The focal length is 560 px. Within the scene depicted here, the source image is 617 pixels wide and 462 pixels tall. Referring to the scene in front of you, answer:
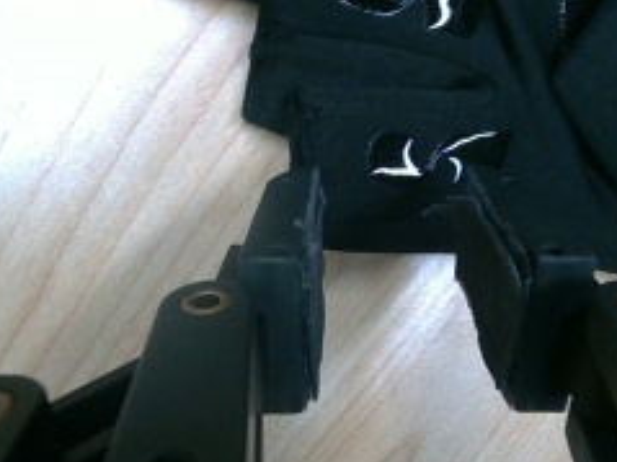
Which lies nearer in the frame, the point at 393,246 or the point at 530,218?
the point at 530,218

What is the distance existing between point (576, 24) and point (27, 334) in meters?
0.132

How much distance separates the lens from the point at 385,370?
0.123m

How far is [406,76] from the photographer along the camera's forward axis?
106 millimetres

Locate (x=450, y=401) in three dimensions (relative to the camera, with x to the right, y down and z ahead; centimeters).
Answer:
(3.2, 3.8, 12.5)

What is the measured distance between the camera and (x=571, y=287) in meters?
0.073

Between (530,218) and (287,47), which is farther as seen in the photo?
(287,47)

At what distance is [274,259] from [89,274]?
6.0 centimetres

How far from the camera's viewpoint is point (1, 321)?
0.117 m

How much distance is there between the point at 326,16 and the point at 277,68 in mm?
14

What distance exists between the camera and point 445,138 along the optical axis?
101 millimetres

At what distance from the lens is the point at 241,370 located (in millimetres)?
63

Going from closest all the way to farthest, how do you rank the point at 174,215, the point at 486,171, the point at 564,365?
the point at 564,365 < the point at 486,171 < the point at 174,215

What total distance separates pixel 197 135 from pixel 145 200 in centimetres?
1.7

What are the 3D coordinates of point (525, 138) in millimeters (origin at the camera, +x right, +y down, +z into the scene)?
(46, -20, 115)

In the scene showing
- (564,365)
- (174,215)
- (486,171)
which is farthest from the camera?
(174,215)

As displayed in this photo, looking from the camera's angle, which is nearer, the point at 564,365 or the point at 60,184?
the point at 564,365

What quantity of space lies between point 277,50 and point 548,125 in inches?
2.33

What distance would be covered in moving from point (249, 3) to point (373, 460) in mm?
103

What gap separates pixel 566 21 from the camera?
0.116m

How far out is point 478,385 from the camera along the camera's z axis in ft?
0.410

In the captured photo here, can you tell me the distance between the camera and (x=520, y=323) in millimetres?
76

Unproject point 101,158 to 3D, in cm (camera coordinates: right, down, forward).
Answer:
(-4.2, -1.5, 11.9)
